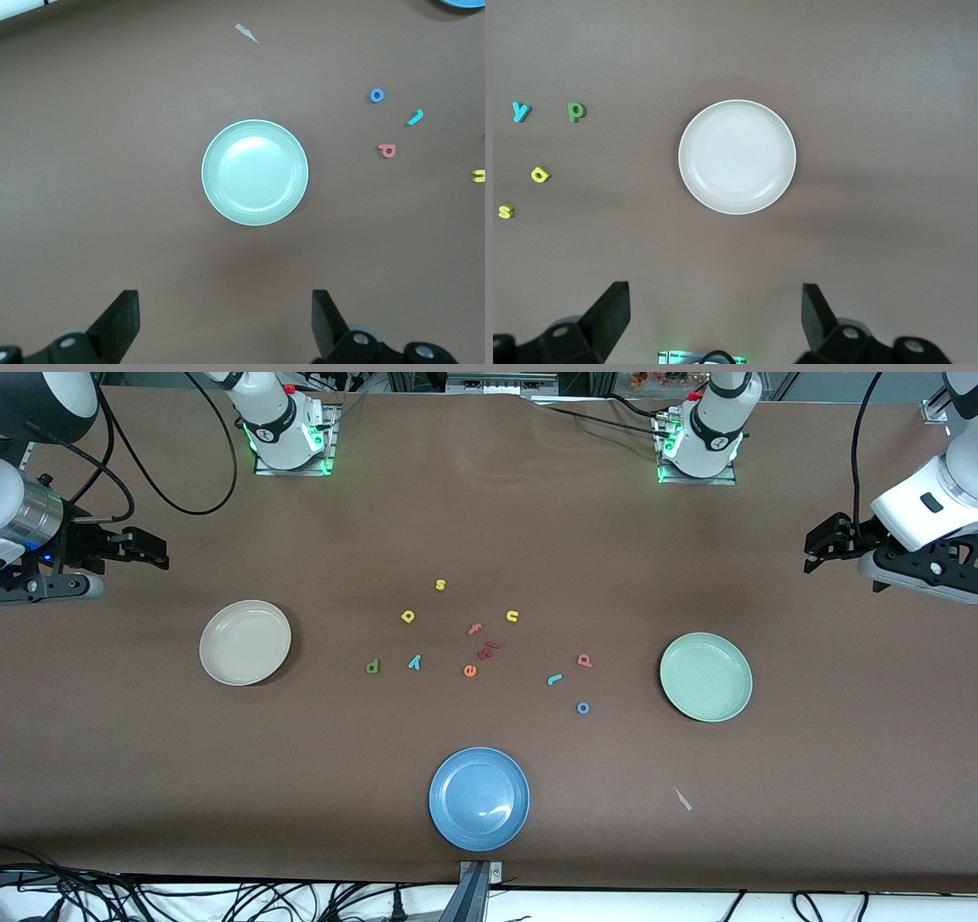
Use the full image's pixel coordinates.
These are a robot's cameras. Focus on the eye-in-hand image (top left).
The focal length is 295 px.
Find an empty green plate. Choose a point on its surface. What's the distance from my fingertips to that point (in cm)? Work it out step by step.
Where the fingertips would meet: pixel (226, 296), depth ≈ 16.4 cm
Empty green plate: pixel (254, 171), depth ≈ 56.2 cm
Ahead = object depth − fingertip depth = 56.2 − 16.4 = 39.8 cm
Right of the fingertips ≈ 3.0 cm
Down from the fingertips ≈ -8.8 cm
Total distance = √(ahead² + right² + down²) = √(39.8² + 3.0² + (-8.8)²) = 40.9 cm
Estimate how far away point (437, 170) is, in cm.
56.3
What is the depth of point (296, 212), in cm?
57.6
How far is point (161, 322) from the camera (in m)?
0.604
